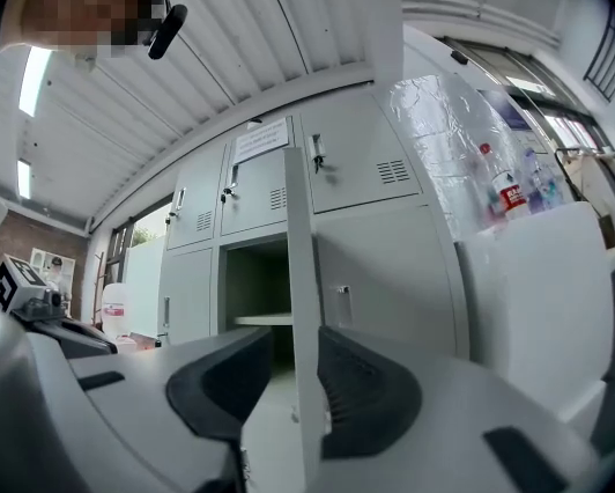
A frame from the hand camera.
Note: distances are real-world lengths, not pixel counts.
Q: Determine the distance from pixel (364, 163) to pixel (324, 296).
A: Close to 341 millimetres.
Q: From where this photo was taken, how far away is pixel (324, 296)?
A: The camera is 363 millimetres from pixel (324, 296).
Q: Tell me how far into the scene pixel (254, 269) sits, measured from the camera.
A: Looks like 613 millimetres.
